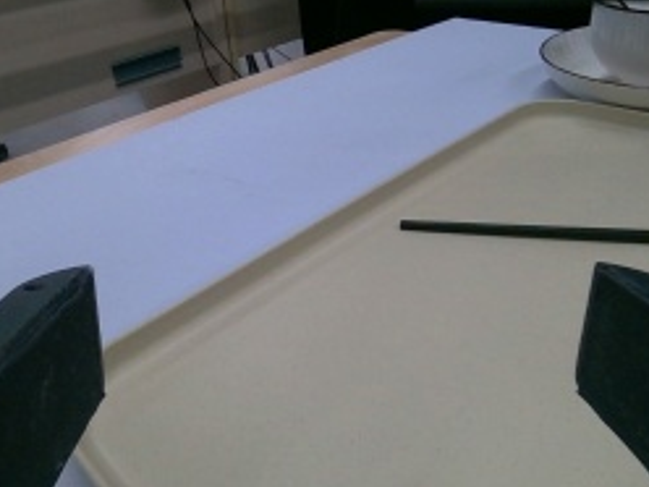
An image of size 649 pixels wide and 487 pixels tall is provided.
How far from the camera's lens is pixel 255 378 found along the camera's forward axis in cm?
21.6

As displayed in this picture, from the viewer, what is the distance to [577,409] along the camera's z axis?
0.20 m

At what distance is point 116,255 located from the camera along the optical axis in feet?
0.97

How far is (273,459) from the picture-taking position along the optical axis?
185mm

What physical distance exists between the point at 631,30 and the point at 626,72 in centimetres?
2.9

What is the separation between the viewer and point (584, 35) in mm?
469

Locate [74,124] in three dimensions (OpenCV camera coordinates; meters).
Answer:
(-0.611, -0.291, 1.346)

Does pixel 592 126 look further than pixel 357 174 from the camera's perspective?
Yes

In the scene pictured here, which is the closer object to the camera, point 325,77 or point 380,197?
point 380,197

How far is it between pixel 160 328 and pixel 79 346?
0.15 m

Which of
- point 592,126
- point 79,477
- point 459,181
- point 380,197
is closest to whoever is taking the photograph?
point 79,477

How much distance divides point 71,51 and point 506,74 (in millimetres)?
1122

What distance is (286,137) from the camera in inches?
16.38

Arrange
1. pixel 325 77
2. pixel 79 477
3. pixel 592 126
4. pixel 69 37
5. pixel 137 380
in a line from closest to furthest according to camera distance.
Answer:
pixel 79 477 → pixel 137 380 → pixel 592 126 → pixel 325 77 → pixel 69 37

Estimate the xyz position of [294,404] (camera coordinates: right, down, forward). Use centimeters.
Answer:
(-1.1, 5.8, 20.4)

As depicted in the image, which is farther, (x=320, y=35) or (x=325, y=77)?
(x=320, y=35)

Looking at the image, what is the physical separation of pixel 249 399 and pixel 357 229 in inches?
4.81

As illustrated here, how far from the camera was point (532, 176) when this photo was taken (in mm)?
338

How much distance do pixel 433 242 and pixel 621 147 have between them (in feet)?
0.52

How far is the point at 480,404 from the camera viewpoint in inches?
7.94

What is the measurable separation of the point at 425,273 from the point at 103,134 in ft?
1.06

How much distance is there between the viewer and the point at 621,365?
0.304 ft

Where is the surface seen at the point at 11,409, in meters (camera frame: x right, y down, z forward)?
(-0.038, 0.020, 0.065)
